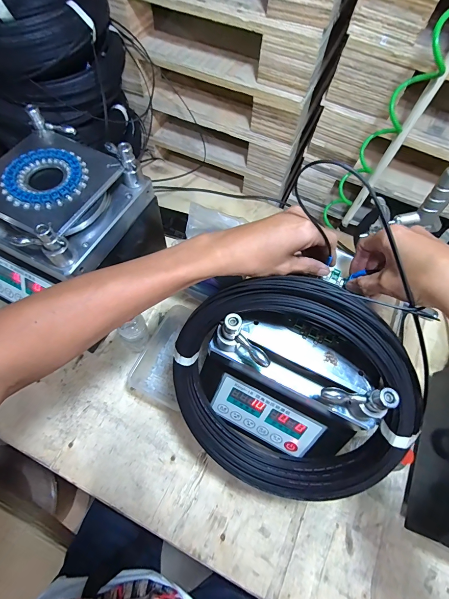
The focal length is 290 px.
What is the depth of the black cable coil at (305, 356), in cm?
35.7
